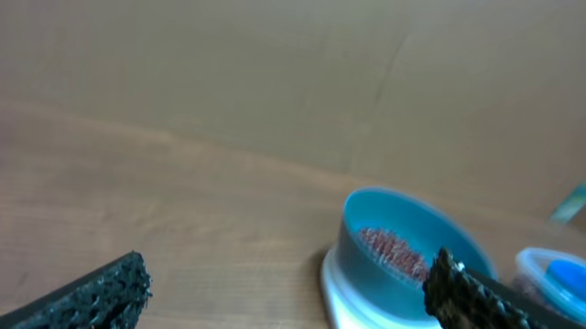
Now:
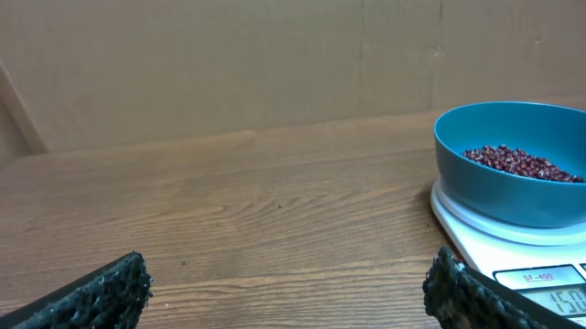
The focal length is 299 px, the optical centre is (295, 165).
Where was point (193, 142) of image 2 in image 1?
[97, 123]
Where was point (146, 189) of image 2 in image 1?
[10, 162]
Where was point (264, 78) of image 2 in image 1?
[202, 87]
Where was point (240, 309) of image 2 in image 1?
out of view
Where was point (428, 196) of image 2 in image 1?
[320, 260]
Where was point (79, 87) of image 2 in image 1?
out of view
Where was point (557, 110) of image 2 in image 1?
[438, 217]
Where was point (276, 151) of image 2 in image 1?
[188, 166]
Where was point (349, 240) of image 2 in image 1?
[235, 288]
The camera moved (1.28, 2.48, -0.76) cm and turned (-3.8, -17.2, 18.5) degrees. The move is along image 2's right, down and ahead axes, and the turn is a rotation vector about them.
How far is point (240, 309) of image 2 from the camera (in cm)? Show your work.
In image 1: out of view, so can't triangulate
Depth: about 27.3 cm
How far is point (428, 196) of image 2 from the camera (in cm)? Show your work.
In image 1: (320, 260)
Lens distortion: small
Without the rotation = (320, 260) rotated by (3.8, 17.2, -18.5) degrees = (442, 217)
Disparity in y = 217 - 196 = 21 px
Pixels from centre = 217 - 165 = 52 px
Depth = (focal length * move down - pixels from centre * move ahead) / disparity = (299 * 2.48 - 52 * (-0.76)) / 21 = (741.52 - (-39.52)) / 21 = 781.04 / 21 = 37.2 cm
